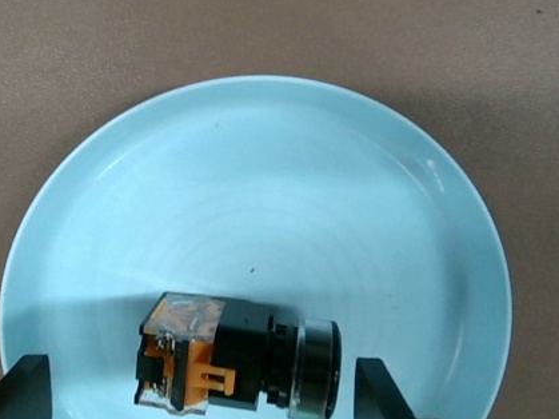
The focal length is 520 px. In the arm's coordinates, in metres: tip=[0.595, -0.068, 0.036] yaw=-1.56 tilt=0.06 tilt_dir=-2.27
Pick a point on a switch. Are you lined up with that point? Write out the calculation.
Switch: at (231, 356)
Going straight down, the gripper lands at: (202, 379)
Gap right in the image ≈ 0.010 m
Gap up in the image ≈ 0.008 m
Image right, in the arm's axes = (cos(yaw), sin(yaw)) = (cos(-1.56), sin(-1.56)) = (0.011, -1.000)
Image up, in the arm's axes = (-sin(yaw), cos(yaw)) = (1.000, 0.011)
Move = gap right × image right + gap up × image up = 0.010 × (0.011, -1.000) + 0.008 × (1.000, 0.011) = (0.008, -0.010) m
New position = tip + move = (0.595, -0.068) + (0.008, -0.010) = (0.603, -0.078) m
Distance to move = √(0.008² + (-0.010)²) = 0.013 m
Lined up (within 0.02 m)? 0.013 < 0.02, so yes
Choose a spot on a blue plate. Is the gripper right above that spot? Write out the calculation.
Blue plate: at (258, 186)
Going straight down, the gripper lands at: (202, 379)
Gap right in the image ≈ 0.023 m
Gap up in the image ≈ 0.060 m
Image right, in the arm's axes = (cos(yaw), sin(yaw)) = (cos(-1.56), sin(-1.56)) = (0.011, -1.000)
Image up, in the arm's axes = (-sin(yaw), cos(yaw)) = (1.000, 0.011)
Move = gap right × image right + gap up × image up = 0.023 × (0.011, -1.000) + 0.060 × (1.000, 0.011) = (0.060, -0.022) m
New position = tip + move = (0.595, -0.068) + (0.060, -0.022) = (0.655, -0.090) m
Distance to move = √(0.060² + (-0.022)²) = 0.064 m
Lined up (within 0.02 m)? 0.064 ≥ 0.02, so no
